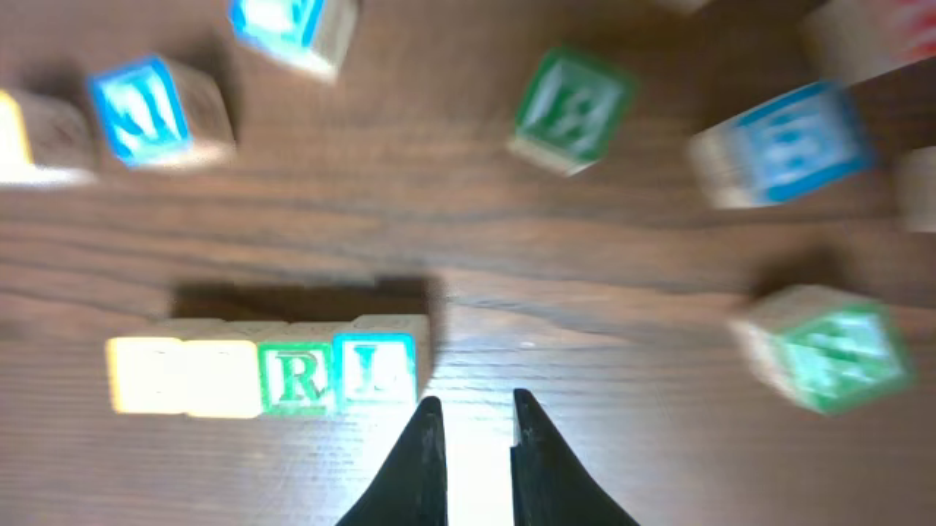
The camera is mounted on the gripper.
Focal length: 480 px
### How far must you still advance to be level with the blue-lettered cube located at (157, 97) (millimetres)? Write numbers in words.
one hundred eight millimetres

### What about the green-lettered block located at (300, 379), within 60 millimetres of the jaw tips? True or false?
false

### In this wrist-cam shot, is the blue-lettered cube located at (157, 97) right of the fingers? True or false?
false

